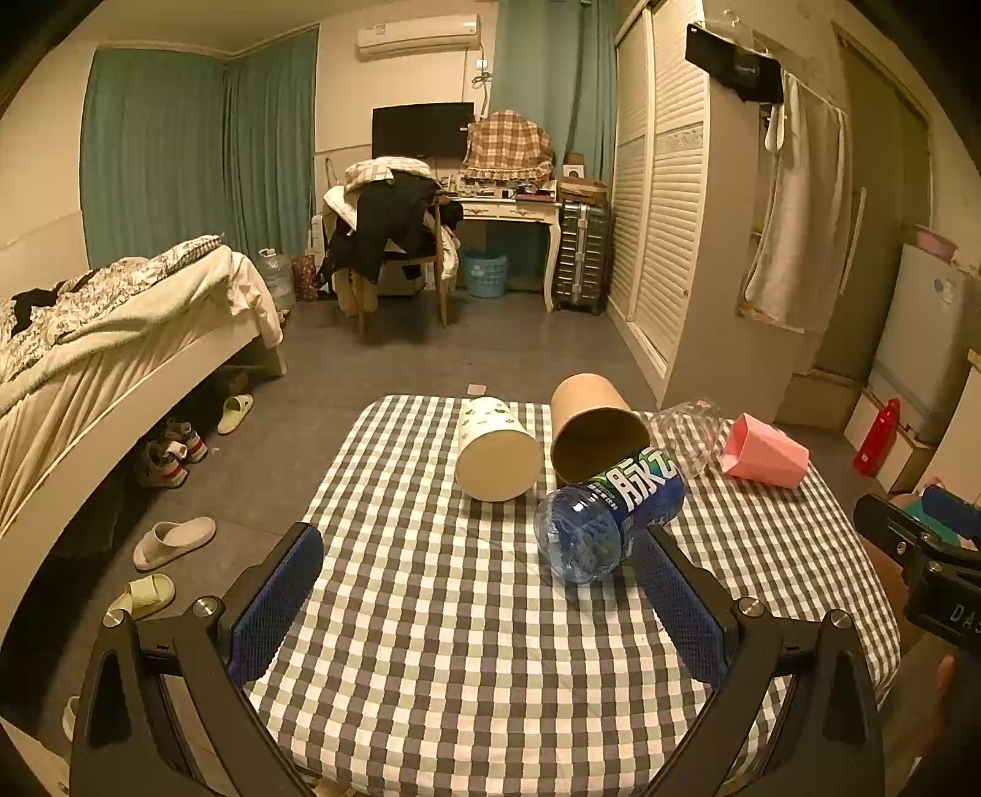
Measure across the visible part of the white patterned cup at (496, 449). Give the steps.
Physical size ≈ 6.8 cm
Opposite edges: (458, 448), (542, 452)
Size in the image = √((542 - 458)² + (452 - 448)²) = 84 px
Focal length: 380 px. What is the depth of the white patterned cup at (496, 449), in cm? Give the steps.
Depth = focal length × physical size / size in the image = 380 × 6.8 / 84 = 30.8 cm
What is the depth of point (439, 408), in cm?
43.7
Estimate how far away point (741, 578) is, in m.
0.24
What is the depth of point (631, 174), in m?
1.76
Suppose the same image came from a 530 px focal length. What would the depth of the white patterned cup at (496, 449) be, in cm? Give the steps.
Depth = focal length × physical size / size in the image = 530 × 6.8 / 84 = 42.9 cm
